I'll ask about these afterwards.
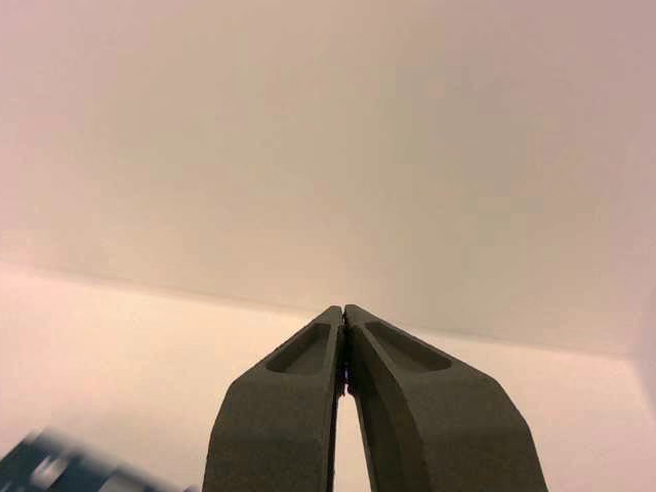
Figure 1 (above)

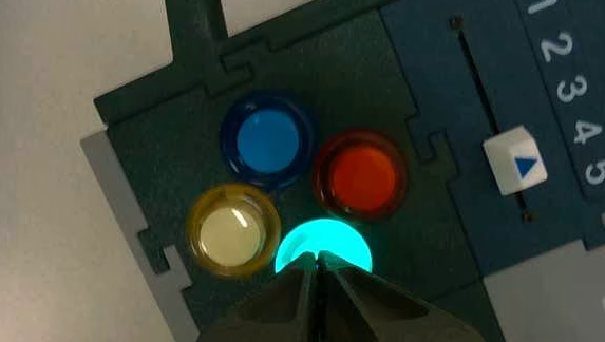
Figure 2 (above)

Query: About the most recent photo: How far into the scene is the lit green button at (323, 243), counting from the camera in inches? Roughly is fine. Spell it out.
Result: Six inches.
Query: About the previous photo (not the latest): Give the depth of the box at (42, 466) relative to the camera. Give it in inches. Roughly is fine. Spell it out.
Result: Fifteen inches.
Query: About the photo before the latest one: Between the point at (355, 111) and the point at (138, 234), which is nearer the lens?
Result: The point at (355, 111).
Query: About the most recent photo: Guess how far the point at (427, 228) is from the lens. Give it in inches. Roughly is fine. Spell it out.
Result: Six inches.
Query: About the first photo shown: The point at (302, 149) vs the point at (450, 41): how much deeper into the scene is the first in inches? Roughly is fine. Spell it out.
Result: Four inches.
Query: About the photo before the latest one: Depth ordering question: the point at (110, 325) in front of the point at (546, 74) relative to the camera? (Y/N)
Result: N.
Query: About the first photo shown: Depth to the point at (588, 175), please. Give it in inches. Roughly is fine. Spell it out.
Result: Twenty inches.
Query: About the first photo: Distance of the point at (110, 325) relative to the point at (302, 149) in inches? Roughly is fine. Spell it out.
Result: Seventeen inches.
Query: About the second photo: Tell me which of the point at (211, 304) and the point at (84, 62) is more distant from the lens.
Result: The point at (84, 62).
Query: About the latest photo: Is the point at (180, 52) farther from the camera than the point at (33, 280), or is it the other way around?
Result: The point at (33, 280).
